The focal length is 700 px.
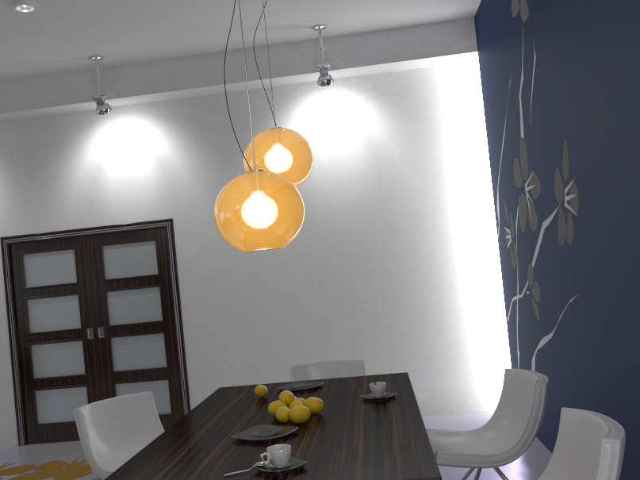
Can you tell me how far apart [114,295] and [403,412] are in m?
4.45

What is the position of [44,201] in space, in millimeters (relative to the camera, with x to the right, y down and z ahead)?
(-2717, -375, 6833)

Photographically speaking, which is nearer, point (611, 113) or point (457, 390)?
point (611, 113)

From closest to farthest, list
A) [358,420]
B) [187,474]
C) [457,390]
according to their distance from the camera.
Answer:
[187,474], [358,420], [457,390]

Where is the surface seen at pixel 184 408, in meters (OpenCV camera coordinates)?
(-1.30, 1.61, 6.65)

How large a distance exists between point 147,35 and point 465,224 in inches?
128

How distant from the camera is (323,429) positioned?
283 cm

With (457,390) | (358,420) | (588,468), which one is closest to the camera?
(588,468)

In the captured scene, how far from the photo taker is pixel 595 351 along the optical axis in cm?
370

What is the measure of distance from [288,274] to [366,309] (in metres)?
0.80

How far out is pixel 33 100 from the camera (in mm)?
6568

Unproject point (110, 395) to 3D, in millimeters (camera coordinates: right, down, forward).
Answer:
(-2035, 1511, 6734)

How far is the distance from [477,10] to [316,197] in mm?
2143

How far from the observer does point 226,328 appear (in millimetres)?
6653

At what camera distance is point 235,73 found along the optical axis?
21.1ft

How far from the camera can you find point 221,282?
6672mm

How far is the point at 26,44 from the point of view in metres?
5.71

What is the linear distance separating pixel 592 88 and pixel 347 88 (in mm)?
3510

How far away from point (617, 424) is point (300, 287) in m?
4.33

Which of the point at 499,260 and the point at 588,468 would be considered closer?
the point at 588,468

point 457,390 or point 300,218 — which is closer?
point 300,218

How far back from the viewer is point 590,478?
8.12 ft

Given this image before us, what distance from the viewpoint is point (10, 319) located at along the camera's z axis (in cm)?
681
